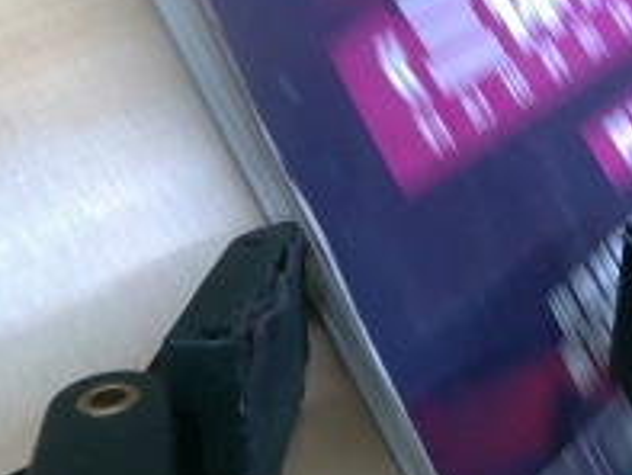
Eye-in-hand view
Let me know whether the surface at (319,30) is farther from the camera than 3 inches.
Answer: Yep
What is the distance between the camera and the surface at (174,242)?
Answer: Approx. 4.5 inches
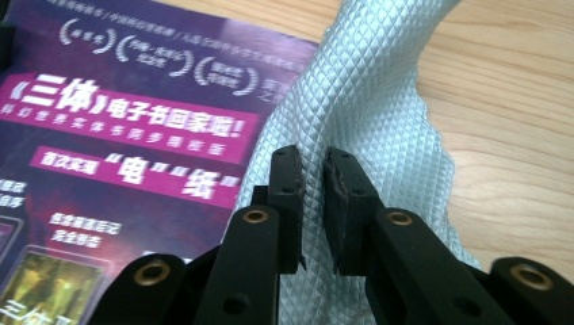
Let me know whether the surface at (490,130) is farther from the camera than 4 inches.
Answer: Yep
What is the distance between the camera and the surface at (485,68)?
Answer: Approx. 5.1 inches
